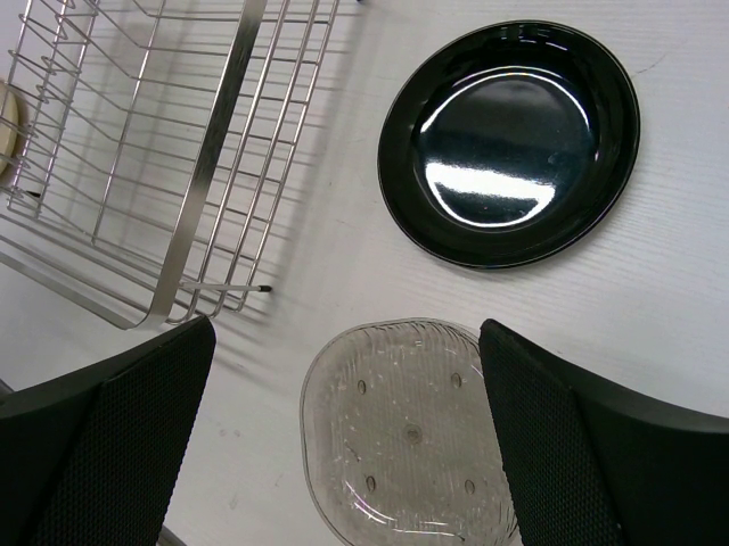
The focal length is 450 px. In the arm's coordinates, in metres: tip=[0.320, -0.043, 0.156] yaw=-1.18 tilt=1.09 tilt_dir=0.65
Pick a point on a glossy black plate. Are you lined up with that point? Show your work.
Glossy black plate: pixel (509, 142)
Spot straight below the gripper: (452, 336)
Gap right in the image ~ 0.038 m
Gap up in the image ~ 0.115 m
Image right, in the arm's axes = (cos(yaw), sin(yaw)) = (cos(-1.18), sin(-1.18)) = (0.381, -0.925)
Image up, in the arm's axes = (-sin(yaw), cos(yaw)) = (0.925, 0.381)
Move = gap right * image right + gap up * image up = 0.038 * (0.381, -0.925) + 0.115 * (0.925, 0.381) = (0.121, 0.009) m
New position = tip + move = (0.320, -0.043) + (0.121, 0.009) = (0.441, -0.034) m
Length of the move = sqrt(0.121**2 + 0.009**2) = 0.121 m
Lined up (within 0.02 m)? 0.121 >= 0.02, so no
